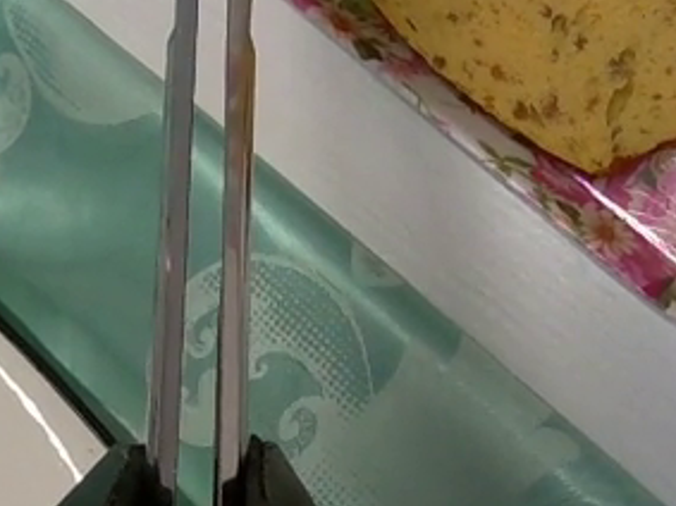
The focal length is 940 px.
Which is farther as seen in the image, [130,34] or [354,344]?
[130,34]

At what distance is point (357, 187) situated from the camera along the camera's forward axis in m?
0.272

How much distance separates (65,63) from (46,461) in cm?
12.9

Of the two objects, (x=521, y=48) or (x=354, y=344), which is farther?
(x=354, y=344)

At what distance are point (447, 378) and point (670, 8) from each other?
10.3 cm

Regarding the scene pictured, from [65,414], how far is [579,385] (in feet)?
0.510

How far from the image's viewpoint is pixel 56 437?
29.0cm

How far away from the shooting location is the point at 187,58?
285 millimetres

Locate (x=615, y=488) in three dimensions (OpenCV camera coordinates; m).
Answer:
(0.070, 0.060, 0.241)

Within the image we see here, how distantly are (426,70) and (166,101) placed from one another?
81 mm

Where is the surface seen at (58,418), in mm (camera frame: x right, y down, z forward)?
(-90, 53, 290)

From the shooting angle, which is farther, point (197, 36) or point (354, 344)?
point (197, 36)

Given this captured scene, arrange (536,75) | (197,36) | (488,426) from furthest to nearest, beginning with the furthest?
(197,36)
(488,426)
(536,75)

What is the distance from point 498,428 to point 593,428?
24 millimetres

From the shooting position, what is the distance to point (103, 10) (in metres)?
0.302

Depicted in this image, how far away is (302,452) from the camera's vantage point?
270mm

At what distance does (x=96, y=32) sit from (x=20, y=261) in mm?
79

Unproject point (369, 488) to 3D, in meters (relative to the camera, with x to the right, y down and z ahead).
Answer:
(0.009, 0.067, 0.263)

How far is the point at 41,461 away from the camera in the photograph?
0.959 feet

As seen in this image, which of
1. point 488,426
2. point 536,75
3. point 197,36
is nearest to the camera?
point 536,75

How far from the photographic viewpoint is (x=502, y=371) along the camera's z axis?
0.253m

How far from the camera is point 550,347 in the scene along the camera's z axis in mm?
254

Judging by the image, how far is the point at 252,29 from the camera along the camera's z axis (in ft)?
0.927
